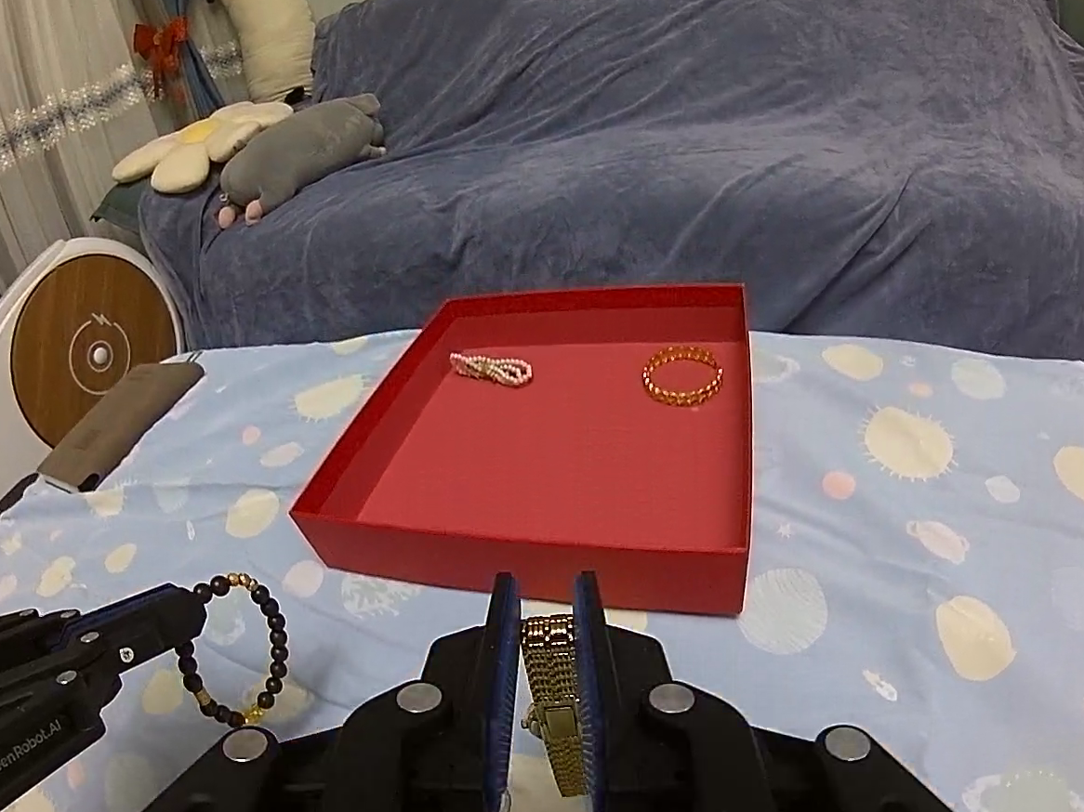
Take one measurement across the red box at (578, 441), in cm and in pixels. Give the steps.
Real size ~ 25.4 cm
Endpoints: (348, 428), (751, 451)
Apparent size = sqrt((751 - 348)**2 + (451 - 428)**2) = 404 px
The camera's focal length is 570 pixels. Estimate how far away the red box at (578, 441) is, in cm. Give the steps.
Depth = focal length * real size / apparent size = 570 * 25.4 / 404 = 35.8 cm
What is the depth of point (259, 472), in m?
0.408
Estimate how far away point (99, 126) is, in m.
1.095
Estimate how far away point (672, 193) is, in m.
0.775
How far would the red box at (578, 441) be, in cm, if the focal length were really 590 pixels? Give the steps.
Depth = focal length * real size / apparent size = 590 * 25.4 / 404 = 37.1 cm
